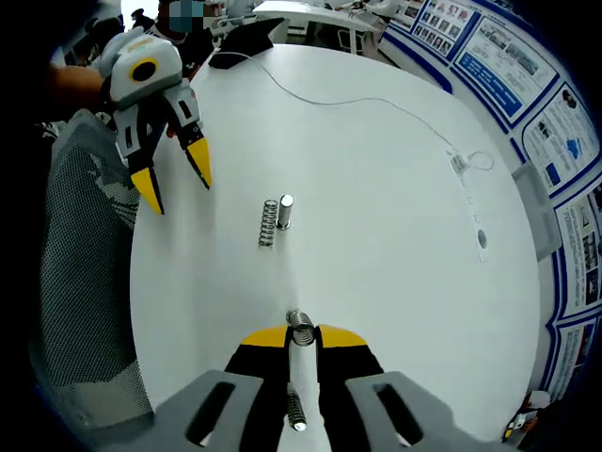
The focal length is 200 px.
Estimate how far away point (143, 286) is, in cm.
17.2
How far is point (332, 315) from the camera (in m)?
0.20
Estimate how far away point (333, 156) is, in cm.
27.1
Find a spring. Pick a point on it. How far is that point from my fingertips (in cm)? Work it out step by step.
Where the fingertips would meet: pixel (310, 324), depth ≈ 12.5 cm
Spring: pixel (270, 206), depth ≈ 22.4 cm
Ahead = object depth - fingertip depth = 22.4 - 12.5 = 9.9 cm
Right of the fingertips ≈ -4.3 cm
Down from the fingertips ≈ -9.2 cm
Distance = √(ahead² + right² + down²) = √(9.9² + (-4.3)² + (-9.2)²) = 14.2 cm
